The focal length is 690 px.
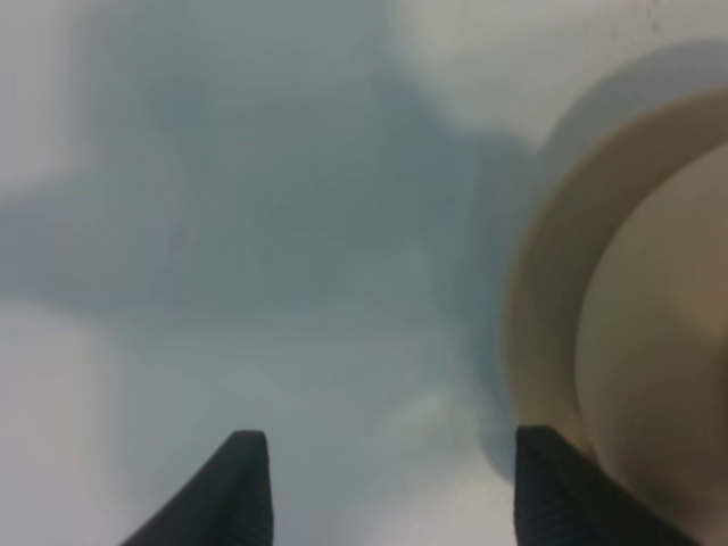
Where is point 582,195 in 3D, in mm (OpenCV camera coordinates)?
(48, -16, 151)

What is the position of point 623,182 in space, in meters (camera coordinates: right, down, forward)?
(0.056, -0.019, 0.151)

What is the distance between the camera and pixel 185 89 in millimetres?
156

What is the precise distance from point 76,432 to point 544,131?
0.12 m

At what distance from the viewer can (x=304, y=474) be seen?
15.0 centimetres

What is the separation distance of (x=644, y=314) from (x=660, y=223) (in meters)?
0.02

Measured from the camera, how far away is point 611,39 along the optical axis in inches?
5.98

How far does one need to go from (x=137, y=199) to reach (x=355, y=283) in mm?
53

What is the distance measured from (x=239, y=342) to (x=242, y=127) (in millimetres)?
48

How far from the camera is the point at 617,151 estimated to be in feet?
0.50

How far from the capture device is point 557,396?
0.494 feet

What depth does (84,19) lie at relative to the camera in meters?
0.16

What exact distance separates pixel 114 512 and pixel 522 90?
128mm

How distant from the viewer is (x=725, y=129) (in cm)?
15.0

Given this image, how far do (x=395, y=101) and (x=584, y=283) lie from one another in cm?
5.7

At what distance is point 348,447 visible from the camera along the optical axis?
5.88 inches

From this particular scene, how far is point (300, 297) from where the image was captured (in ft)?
0.50

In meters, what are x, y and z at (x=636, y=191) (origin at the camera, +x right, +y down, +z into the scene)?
(0.059, -0.017, 0.150)
